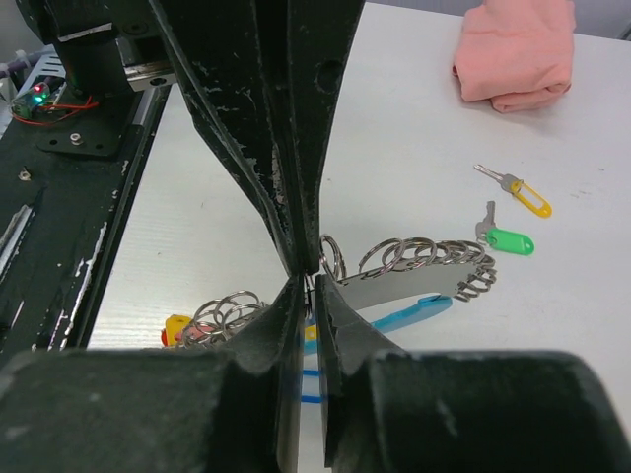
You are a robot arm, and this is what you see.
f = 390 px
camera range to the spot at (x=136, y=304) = 29.0 centimeters
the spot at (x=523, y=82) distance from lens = 42.0 centimeters
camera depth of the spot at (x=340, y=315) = 10.0 centimeters
